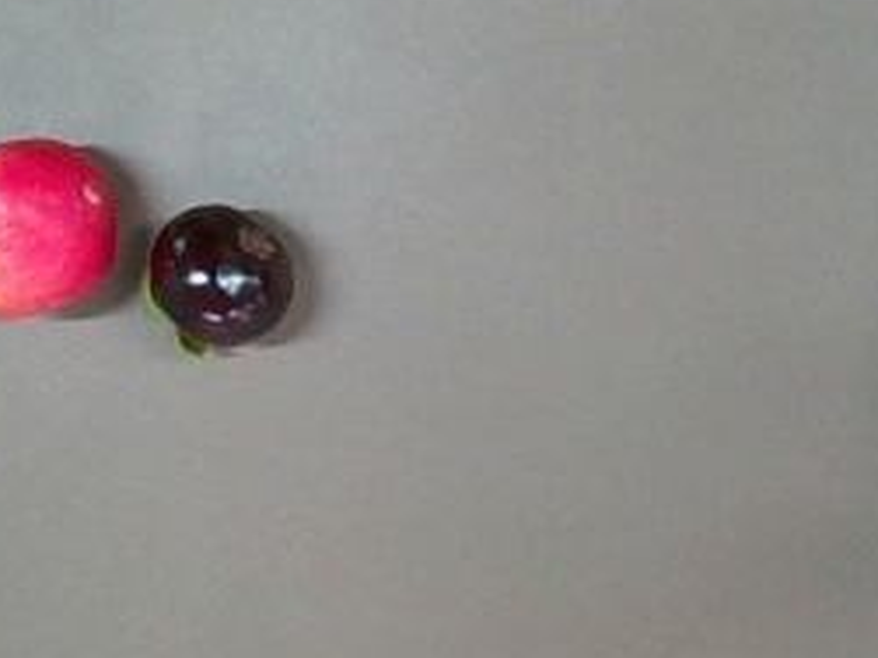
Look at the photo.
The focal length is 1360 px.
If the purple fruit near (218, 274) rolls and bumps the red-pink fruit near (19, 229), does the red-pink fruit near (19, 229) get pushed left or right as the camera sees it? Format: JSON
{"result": "left"}
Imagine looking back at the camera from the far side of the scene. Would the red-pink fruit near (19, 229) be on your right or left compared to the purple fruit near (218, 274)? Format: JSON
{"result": "right"}
